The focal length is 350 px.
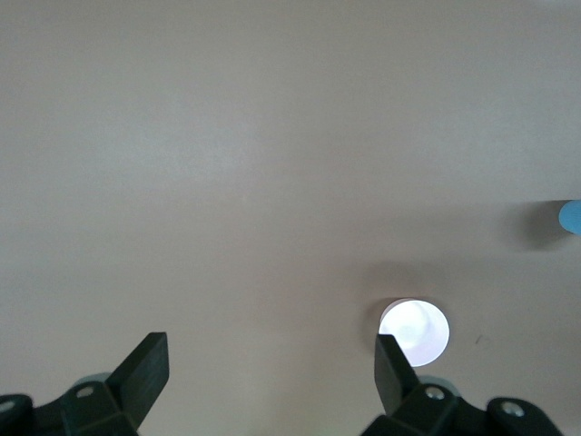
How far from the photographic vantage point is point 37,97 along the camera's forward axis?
610 millimetres

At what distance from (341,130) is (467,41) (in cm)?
25.0

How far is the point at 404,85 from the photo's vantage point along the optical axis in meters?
0.59

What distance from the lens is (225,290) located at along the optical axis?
25.29 inches

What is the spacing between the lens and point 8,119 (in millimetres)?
617

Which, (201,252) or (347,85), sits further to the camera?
(201,252)

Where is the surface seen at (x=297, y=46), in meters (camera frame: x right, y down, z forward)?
(0.007, -0.292, 0.584)

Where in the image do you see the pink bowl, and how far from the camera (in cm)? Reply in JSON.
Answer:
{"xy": [415, 331], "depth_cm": 64.1}

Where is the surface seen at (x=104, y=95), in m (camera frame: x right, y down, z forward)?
(-0.327, -0.219, 0.606)

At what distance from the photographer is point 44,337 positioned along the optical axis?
0.67 m

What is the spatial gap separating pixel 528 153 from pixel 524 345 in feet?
1.13

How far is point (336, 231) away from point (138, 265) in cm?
36.6

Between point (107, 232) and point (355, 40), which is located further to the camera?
point (107, 232)

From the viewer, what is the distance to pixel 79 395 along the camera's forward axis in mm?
103

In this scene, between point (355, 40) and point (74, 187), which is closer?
point (355, 40)

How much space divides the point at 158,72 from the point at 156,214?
24.6 centimetres

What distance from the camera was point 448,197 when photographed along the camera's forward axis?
23.90 inches

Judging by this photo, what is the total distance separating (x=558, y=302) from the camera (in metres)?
0.62
